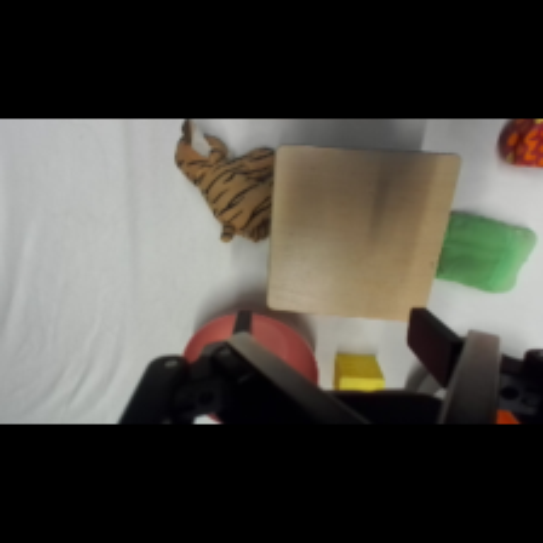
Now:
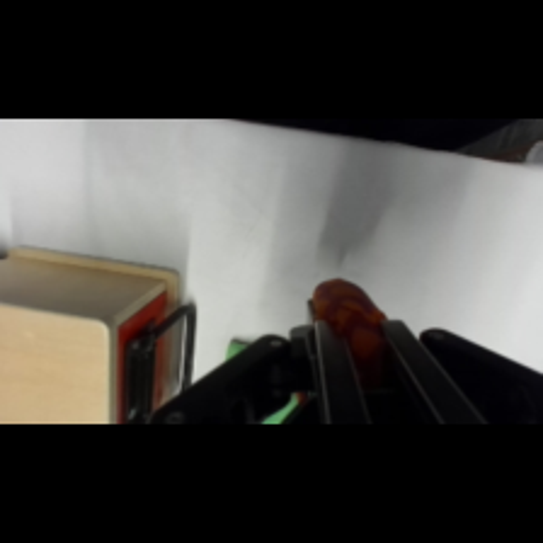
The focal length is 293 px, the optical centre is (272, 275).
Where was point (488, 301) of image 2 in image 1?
out of view
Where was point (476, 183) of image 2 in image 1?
out of view
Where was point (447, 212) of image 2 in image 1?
out of view
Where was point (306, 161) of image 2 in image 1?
out of view
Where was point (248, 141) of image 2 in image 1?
out of view
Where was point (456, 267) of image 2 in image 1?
out of view
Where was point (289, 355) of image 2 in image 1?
on the gripper
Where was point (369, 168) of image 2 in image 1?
out of view
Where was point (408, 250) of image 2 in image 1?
out of view
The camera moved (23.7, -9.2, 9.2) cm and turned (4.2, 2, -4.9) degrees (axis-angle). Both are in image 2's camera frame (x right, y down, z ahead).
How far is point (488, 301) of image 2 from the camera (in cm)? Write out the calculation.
In image 1: out of view, so can't triangulate
Depth ≈ 24.3 cm
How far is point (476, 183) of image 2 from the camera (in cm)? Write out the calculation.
In image 1: out of view, so can't triangulate
Depth ≈ 22.3 cm
